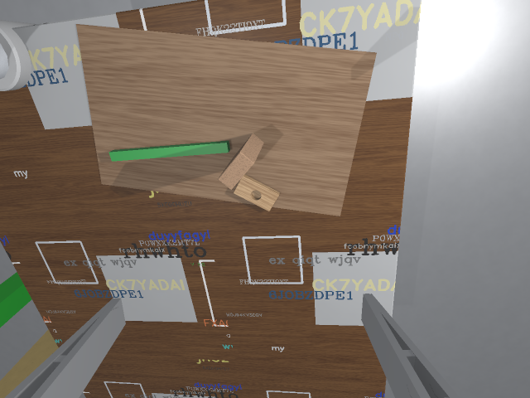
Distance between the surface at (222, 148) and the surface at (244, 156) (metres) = 0.094
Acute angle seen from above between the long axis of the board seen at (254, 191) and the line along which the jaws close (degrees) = 29
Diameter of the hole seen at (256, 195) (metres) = 0.016
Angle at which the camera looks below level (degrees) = 64
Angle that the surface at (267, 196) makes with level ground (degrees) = 0
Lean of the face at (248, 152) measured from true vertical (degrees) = 1
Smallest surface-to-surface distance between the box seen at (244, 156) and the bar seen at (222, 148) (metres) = 0.009
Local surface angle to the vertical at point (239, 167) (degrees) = 90
